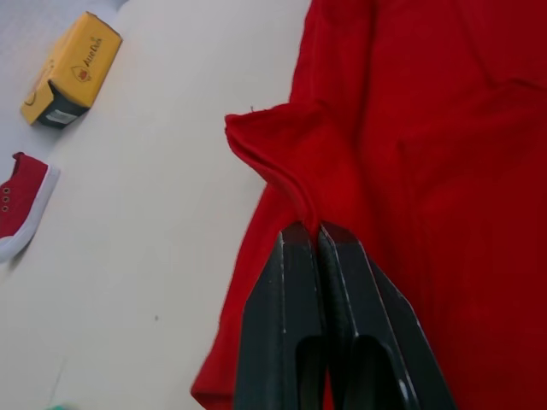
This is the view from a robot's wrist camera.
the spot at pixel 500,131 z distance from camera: 0.130 metres
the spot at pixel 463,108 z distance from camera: 0.142 metres
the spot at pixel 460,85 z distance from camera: 0.148 metres
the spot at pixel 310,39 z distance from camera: 0.215 metres
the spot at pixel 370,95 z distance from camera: 0.174 metres
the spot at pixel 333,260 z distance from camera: 0.072 metres
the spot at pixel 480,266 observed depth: 0.110 metres
